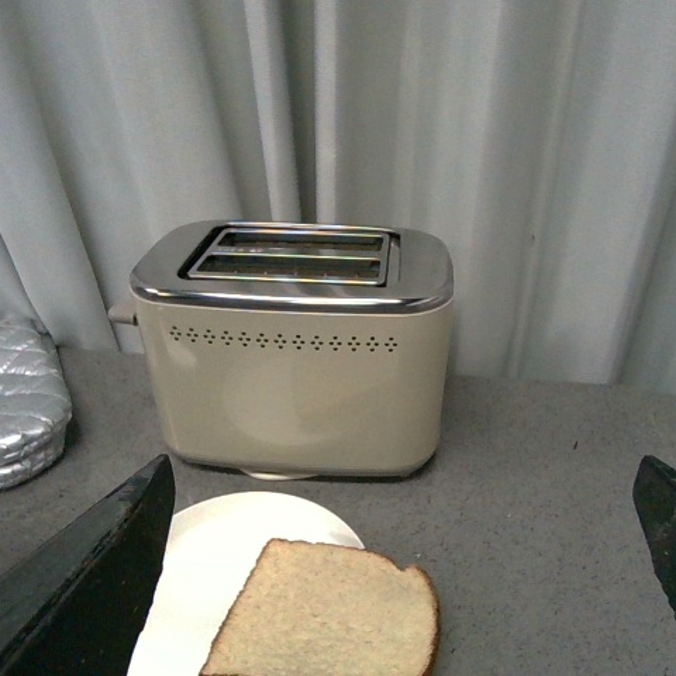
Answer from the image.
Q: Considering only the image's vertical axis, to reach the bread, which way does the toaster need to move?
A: down
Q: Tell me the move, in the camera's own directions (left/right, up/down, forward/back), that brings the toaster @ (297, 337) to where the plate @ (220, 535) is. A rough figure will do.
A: 6 cm left, 16 cm down, 3 cm forward
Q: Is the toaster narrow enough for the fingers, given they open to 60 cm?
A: yes
